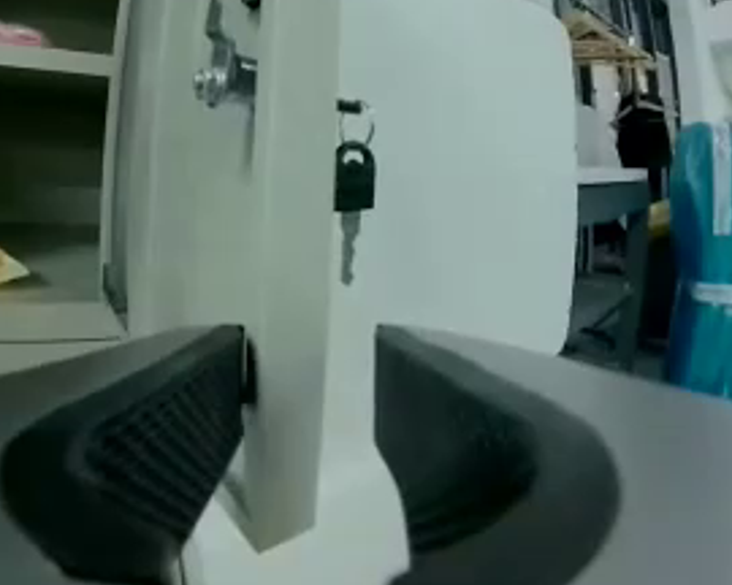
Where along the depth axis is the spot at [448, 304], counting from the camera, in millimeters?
Roughly 432 millimeters
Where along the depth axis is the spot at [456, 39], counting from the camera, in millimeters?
Roughly 353 millimeters
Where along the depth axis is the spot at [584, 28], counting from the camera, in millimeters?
Roughly 1463 millimeters
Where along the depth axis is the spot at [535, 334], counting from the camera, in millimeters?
Roughly 563 millimeters
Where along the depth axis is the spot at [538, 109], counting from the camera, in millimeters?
Roughly 468 millimeters
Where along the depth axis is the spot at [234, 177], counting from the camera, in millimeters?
Roughly 129 millimeters
